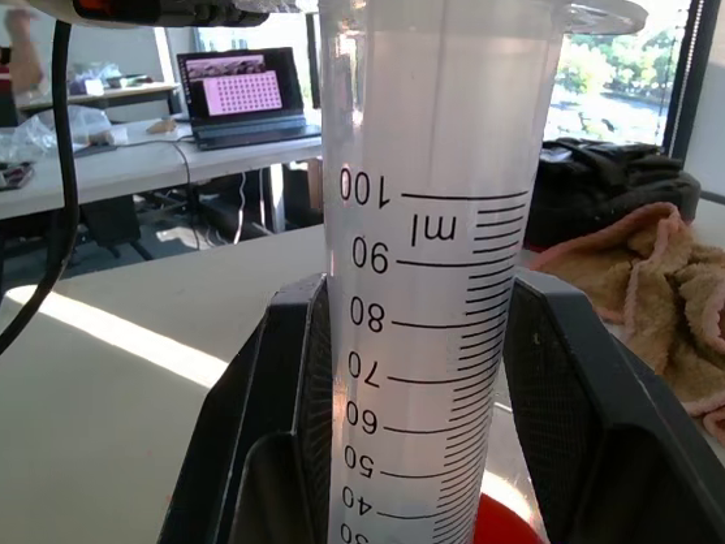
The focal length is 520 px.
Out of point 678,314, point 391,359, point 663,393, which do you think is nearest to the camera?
point 663,393

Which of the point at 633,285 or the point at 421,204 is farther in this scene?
the point at 633,285

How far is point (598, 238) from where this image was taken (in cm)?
49.1

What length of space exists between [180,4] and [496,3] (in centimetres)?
8.4

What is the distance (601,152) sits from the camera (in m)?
0.53

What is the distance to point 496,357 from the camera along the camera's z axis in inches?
3.44

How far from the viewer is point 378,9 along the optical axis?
64mm

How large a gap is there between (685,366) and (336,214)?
335mm

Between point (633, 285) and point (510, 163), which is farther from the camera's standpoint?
point (633, 285)

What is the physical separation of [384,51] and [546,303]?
4.2cm

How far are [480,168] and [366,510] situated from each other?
6.6cm

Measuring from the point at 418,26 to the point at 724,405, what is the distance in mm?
317

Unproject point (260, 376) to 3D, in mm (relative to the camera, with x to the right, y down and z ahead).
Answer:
(-13, 13, 65)

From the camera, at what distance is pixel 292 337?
72mm

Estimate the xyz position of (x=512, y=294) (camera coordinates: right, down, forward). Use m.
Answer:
(0.025, 0.004, 0.087)

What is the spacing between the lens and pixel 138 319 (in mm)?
445

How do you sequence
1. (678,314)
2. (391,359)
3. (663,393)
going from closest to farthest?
(663,393), (391,359), (678,314)

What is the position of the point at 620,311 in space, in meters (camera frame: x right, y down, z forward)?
(0.203, 0.031, 0.407)

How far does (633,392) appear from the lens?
0.06m

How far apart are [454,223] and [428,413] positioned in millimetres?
33

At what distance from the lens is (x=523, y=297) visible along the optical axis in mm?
82

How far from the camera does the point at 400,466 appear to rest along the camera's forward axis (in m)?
0.09
